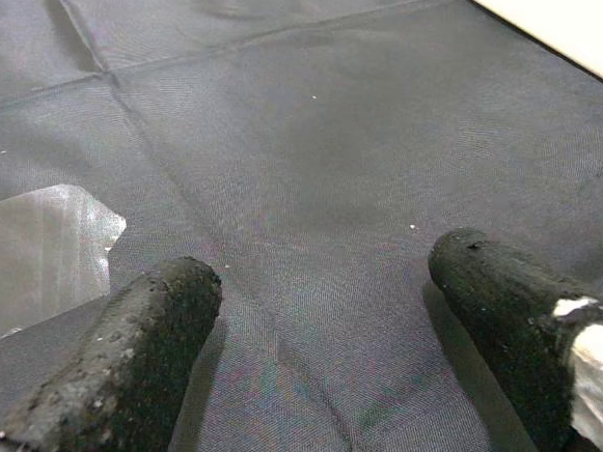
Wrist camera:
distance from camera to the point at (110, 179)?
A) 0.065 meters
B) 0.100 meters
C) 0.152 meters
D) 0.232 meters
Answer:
C)
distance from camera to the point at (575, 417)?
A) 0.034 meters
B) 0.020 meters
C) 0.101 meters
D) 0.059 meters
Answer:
D)
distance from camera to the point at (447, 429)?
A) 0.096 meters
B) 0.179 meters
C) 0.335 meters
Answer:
A)
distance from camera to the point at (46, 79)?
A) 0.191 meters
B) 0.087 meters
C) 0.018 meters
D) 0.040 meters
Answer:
A)
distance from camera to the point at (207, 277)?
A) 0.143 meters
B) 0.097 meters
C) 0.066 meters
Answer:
B)
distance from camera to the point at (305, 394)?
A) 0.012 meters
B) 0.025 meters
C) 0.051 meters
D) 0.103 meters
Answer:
D)
